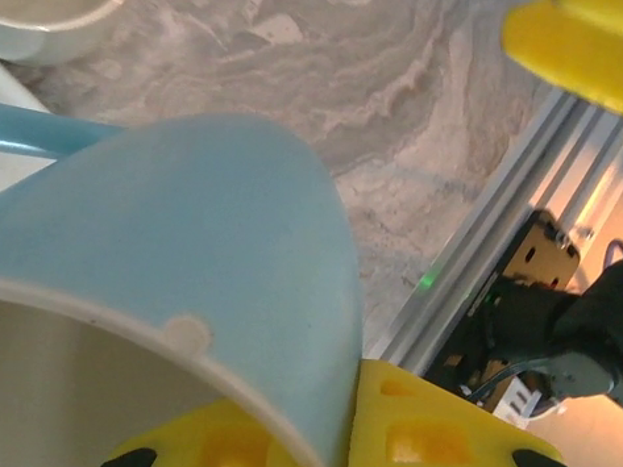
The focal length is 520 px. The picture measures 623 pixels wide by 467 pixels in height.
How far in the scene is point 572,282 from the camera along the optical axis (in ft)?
1.533

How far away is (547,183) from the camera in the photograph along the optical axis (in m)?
0.452

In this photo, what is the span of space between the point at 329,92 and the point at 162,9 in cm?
11.8

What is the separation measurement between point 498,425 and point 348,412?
0.79 inches

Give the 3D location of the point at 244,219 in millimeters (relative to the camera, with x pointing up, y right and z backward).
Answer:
(2, -11, -86)

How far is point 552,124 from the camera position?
45.4cm

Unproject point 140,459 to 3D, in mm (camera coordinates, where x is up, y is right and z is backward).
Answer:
(-27, -20, -63)

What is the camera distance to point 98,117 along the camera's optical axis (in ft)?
0.936

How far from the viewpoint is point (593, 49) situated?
17.4 centimetres

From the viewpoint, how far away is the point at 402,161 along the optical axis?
14.92 inches

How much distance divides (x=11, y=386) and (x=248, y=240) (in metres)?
0.071

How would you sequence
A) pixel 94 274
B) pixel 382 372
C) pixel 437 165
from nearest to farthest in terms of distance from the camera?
pixel 94 274 < pixel 382 372 < pixel 437 165

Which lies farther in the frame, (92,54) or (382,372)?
(92,54)

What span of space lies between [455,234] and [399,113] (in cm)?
10.6

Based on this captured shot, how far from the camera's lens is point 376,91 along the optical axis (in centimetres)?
36.6

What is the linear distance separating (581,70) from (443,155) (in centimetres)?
22.1

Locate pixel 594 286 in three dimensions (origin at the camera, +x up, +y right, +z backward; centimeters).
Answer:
(-3.4, 18.3, -32.9)

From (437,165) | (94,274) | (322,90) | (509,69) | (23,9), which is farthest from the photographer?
(509,69)

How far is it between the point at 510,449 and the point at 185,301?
0.141 feet

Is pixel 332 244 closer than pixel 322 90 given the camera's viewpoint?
Yes

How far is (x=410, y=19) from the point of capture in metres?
0.378

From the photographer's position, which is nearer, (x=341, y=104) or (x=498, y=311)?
(x=341, y=104)

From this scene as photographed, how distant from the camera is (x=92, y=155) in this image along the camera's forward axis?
90 mm
